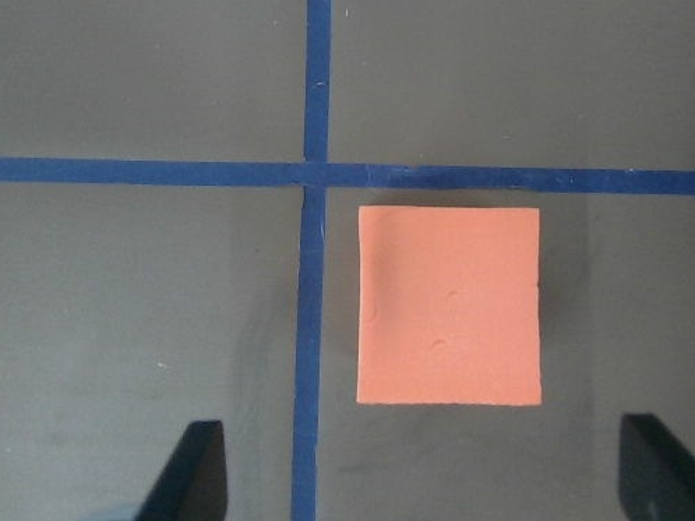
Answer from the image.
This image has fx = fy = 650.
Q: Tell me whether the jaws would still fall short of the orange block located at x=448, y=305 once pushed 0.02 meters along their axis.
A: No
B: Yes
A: B
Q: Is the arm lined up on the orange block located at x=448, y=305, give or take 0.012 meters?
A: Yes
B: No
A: B
